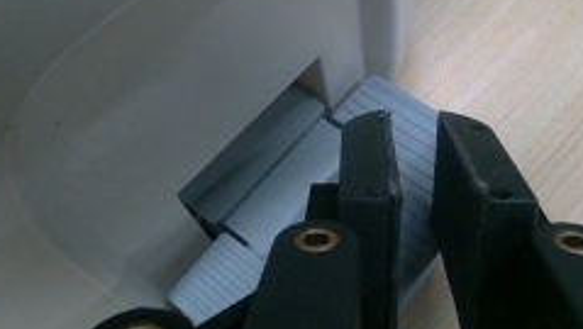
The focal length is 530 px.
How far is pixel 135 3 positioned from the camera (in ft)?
0.182

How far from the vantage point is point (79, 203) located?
0.067 meters

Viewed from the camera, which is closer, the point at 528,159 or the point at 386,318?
the point at 386,318

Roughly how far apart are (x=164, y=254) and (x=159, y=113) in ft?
0.093

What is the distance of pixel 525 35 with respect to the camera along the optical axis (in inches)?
5.65

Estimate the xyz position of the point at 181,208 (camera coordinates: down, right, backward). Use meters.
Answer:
(0.007, -0.016, -0.085)

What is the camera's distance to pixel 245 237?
0.300 feet

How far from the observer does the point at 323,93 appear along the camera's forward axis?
10.3 centimetres

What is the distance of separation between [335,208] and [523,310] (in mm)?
30

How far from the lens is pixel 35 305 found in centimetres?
7.3

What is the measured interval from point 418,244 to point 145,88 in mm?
55

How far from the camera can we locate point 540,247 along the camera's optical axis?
2.44 inches

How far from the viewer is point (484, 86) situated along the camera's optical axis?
137 millimetres

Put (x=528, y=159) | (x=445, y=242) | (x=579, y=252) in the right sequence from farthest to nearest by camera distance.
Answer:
1. (x=528, y=159)
2. (x=445, y=242)
3. (x=579, y=252)

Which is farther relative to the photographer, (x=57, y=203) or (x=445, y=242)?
(x=445, y=242)

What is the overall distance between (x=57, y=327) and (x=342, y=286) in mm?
43

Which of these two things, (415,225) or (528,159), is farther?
(528,159)

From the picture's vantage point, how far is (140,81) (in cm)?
6.3

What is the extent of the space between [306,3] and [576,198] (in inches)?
2.99

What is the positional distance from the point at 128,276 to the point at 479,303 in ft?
0.168

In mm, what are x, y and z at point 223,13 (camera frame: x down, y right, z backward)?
(-19, -9, -68)

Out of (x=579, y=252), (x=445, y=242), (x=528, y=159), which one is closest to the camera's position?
(x=579, y=252)

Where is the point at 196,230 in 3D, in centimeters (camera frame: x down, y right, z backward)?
(1.1, -1.5, -9.1)
